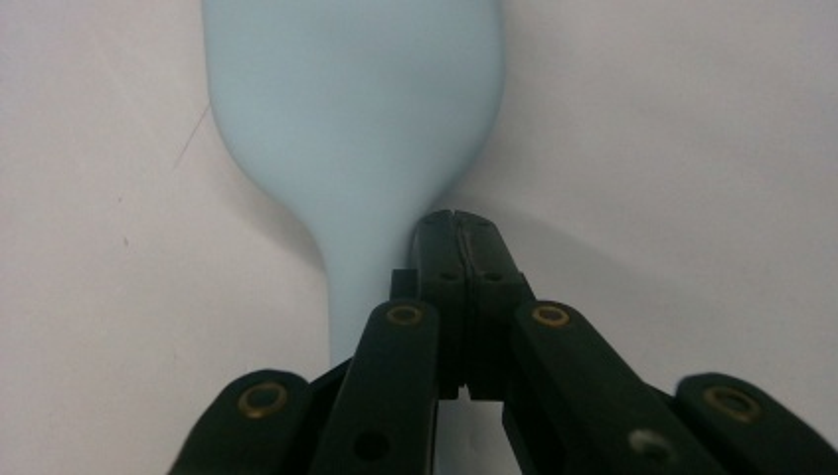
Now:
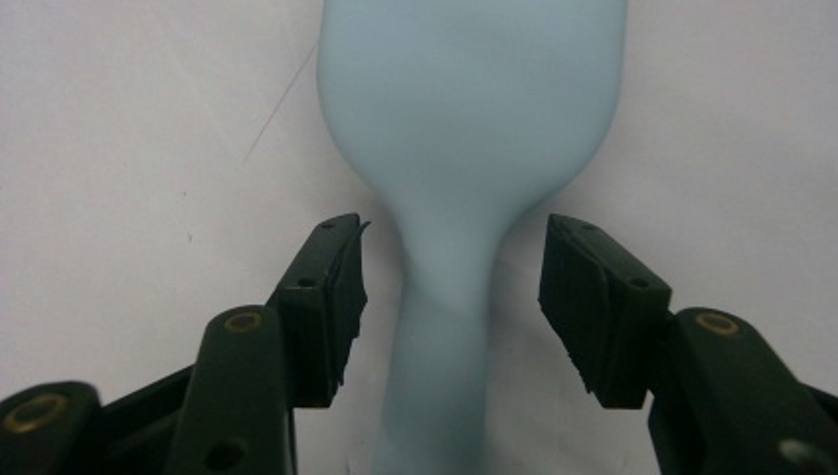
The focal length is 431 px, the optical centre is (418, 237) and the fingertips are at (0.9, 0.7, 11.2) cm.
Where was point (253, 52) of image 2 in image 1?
[181, 58]
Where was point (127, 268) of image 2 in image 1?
[70, 270]
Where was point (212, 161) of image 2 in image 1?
[145, 167]
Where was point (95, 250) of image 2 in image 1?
[40, 254]
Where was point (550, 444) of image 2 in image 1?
[463, 441]
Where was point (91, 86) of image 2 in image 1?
[32, 95]
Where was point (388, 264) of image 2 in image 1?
[304, 268]
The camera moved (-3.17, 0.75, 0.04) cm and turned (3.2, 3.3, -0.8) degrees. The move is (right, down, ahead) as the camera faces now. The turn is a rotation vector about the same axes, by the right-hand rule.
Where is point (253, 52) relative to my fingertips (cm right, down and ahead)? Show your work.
In image 1: (181, 58)
Lens distortion: small
With the camera's turn undone = (181, 58) rotated by (-3.2, -3.3, 0.8) degrees = (156, 77)
Disparity in x = 156 − 253 = -97 px
Pixels from centre = 156 − 418 = -262 px
Depth = (focal length × move right − pixels from centre × move ahead) / disparity = (431 × (-3.17) − (-262) × 0.04) / (-97) = (-1366.27 − (-10.48)) / (-97) = -1355.79 / (-97) = 14.0 cm
Right of the camera = (x − centre x) × depth / focal length = (253 − 418) × 14.0 / 431 = -5.4 cm
Down from the camera = (y − centre y) × depth / focal length = (52 − 237) × 14.0 / 431 = -6.0 cm
Offset = (right, down, depth) − fingertips = (-5.4, -6.0, 14.0) − (0.9, 0.7, 11.2) = (-6.3, -6.7, 2.8) cm
Between the fingers? no
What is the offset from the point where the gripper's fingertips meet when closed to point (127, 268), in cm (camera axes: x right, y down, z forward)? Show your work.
In image 1: (70, 270)
Lens distortion: small
With the camera's turn undone = (70, 270) rotated by (-3.2, -3.3, 0.8) degrees = (24, 291)
Disparity in x = 24 − 127 = -103 px
Pixels from centre = 24 − 418 = -394 px
Depth = (focal length × move right − pixels from centre × move ahead) / disparity = (431 × (-3.17) − (-394) × 0.04) / (-103) = (-1366.27 − (-15.76)) / (-103) = -1350.51 / (-103) = 13.1 cm
Right of the camera = (x − centre x) × depth / focal length = (127 − 418) × 13.1 / 431 = -8.8 cm
Down from the camera = (y − centre y) × depth / focal length = (268 − 237) × 13.1 / 431 = 0.9 cm
Offset = (right, down, depth) − fingertips = (-8.8, 0.9, 13.1) − (0.9, 0.7, 11.2) = (-9.7, 0.2, 1.9) cm
Between the fingers? no
